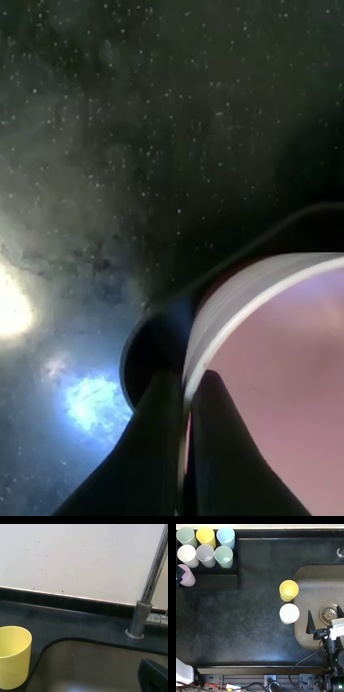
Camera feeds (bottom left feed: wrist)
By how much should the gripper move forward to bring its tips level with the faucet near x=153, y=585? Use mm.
279 millimetres.
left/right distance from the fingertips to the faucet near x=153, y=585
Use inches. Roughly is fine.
Right 8 inches.
